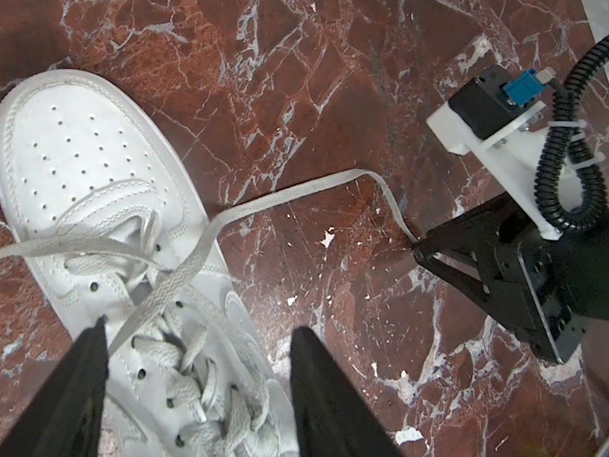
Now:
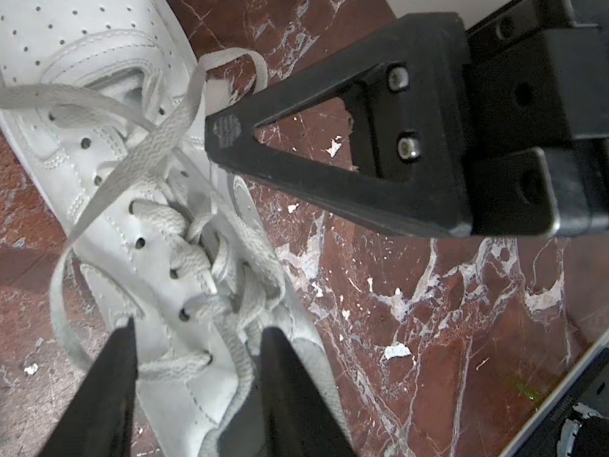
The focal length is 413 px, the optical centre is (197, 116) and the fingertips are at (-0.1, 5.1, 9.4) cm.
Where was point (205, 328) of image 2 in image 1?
[197, 454]
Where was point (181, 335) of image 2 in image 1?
out of view
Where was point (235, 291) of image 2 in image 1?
[223, 417]
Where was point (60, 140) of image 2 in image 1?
[73, 284]
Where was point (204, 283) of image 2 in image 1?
[195, 412]
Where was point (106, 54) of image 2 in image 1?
[110, 206]
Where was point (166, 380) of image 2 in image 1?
out of view
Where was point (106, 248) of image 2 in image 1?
[114, 377]
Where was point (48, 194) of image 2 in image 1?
[65, 321]
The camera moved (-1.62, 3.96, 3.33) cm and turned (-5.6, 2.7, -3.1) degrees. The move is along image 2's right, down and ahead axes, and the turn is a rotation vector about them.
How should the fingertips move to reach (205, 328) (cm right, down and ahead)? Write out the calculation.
In image 1: (197, 454)
Lens distortion: small, but non-square pixels can throw off triangulation
Depth by eye ≈ 13.4 cm
Right of the camera ≈ 0.3 cm
Down from the camera ≈ 6.4 cm
From the fingertips = (right, down, depth) − fingertips = (0.3, 6.4, 13.4) − (-0.1, 5.1, 9.4) = (0.4, 1.3, 4.0) cm
Between the fingers? no
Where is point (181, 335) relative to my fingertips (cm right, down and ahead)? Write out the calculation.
In image 1: out of view, so can't triangulate
Depth by eye ≈ 13.6 cm
Right of the camera ≈ -0.5 cm
Down from the camera ≈ 6.7 cm
From the fingertips = (right, down, depth) − fingertips = (-0.5, 6.7, 13.6) − (-0.1, 5.1, 9.4) = (-0.4, 1.6, 4.2) cm
Between the fingers? no
